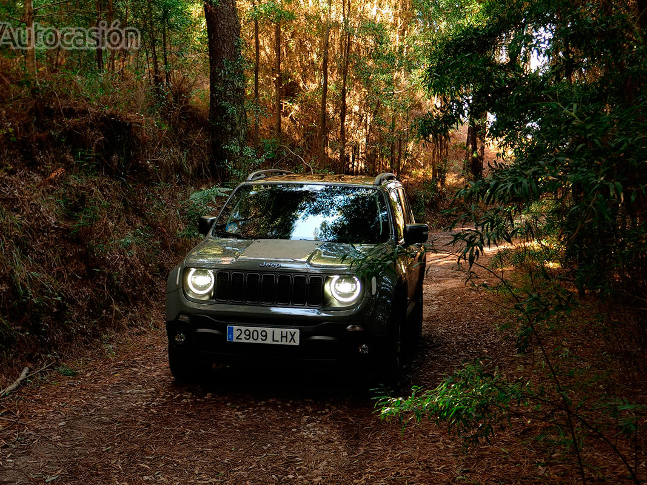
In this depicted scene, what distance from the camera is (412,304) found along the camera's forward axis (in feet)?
22.0

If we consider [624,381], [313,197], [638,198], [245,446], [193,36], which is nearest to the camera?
[638,198]

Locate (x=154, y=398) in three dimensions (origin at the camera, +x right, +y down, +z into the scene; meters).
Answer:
(-1.59, 1.47, 5.58)

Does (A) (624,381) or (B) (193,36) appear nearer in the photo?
(A) (624,381)

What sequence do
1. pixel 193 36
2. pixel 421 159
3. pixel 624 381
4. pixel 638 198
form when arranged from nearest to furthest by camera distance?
pixel 638 198 < pixel 624 381 < pixel 193 36 < pixel 421 159

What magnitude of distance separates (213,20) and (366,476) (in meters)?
11.7

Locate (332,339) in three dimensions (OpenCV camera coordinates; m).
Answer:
(0.08, 0.83, 5.05)

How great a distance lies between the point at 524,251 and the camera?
8.60 metres

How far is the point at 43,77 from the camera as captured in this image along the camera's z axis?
927cm

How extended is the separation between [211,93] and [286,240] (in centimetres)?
884

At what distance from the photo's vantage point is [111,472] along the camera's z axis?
13.5 ft

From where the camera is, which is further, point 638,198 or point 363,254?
point 363,254

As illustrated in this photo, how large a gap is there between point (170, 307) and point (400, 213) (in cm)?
285

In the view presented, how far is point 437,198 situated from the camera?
24534mm

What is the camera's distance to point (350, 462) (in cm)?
429

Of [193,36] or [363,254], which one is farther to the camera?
[193,36]

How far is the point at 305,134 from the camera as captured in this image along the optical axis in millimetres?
21046

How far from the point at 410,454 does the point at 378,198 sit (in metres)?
2.85

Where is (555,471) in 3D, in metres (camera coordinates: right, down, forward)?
(1.50, 1.49, 3.86)

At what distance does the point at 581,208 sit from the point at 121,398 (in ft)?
14.6

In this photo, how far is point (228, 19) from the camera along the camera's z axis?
44.2 ft

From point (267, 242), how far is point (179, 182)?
706 cm

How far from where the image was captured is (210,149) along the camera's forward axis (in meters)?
13.7
